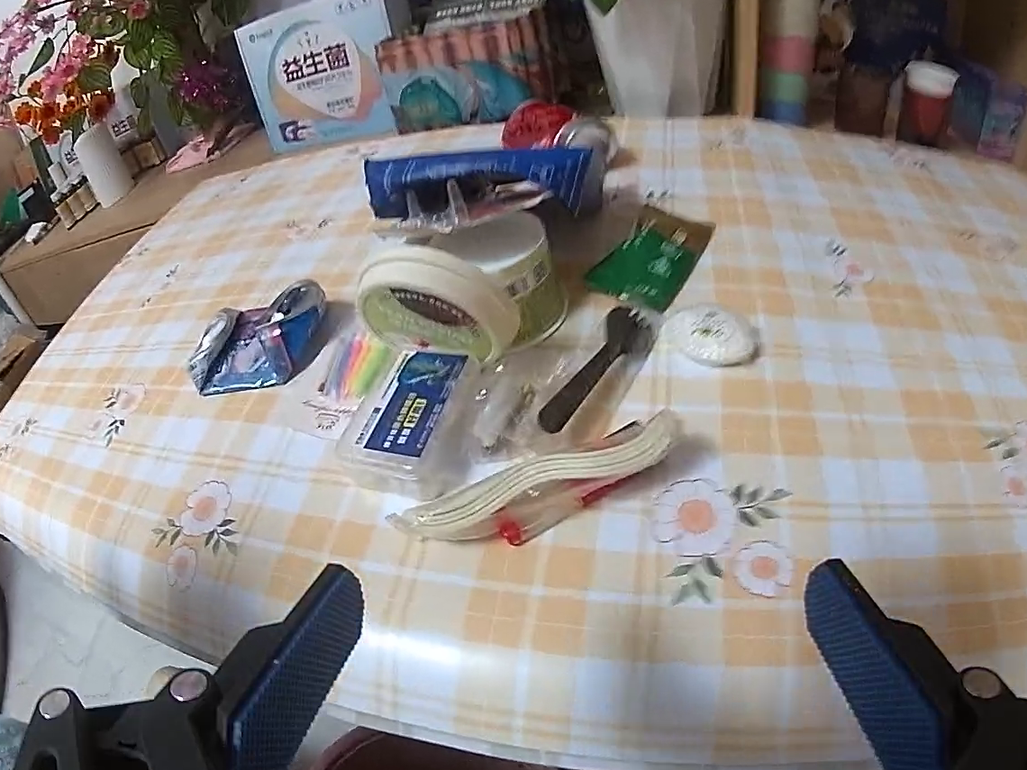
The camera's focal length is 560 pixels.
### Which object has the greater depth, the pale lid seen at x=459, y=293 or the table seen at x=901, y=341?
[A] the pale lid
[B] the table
B

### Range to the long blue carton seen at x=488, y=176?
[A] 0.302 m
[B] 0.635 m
A

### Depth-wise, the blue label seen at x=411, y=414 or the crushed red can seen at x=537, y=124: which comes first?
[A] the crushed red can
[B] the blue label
B

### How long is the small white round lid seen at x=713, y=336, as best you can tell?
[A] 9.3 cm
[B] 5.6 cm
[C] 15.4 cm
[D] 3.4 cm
B

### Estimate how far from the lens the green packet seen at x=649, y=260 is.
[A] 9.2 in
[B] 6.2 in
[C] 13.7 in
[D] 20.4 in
C

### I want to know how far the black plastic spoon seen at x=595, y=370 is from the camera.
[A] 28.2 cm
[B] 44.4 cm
A

